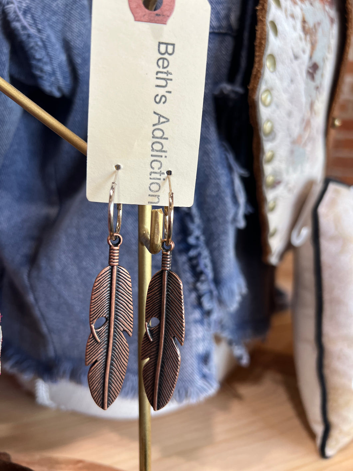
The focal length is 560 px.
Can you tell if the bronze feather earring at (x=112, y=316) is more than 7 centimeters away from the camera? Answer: Yep
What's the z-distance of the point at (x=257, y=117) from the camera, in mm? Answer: Approx. 205 millimeters
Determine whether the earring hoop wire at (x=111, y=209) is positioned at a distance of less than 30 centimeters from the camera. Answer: Yep
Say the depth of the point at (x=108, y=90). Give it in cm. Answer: Approx. 14.9 centimeters
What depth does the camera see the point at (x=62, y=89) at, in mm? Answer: Approx. 200 millimeters
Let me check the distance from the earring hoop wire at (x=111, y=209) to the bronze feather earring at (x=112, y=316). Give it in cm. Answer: Approx. 2.9 centimeters
